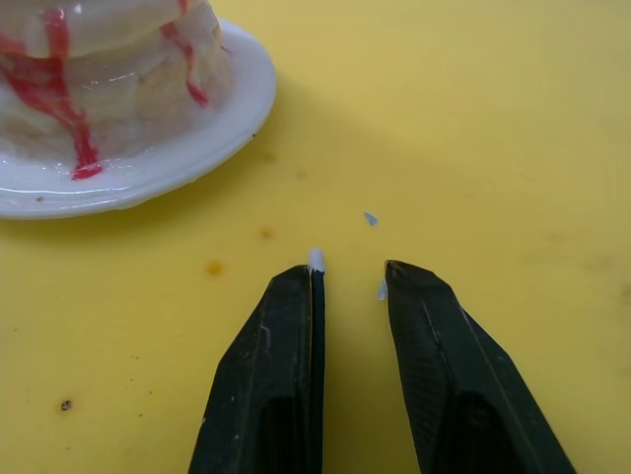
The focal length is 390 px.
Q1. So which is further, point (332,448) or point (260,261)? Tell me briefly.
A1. Point (260,261), I'd say.

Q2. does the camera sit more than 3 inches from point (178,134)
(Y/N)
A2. Y

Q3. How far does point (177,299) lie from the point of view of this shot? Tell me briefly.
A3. Close to 4.0 inches.

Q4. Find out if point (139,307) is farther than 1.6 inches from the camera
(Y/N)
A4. Y

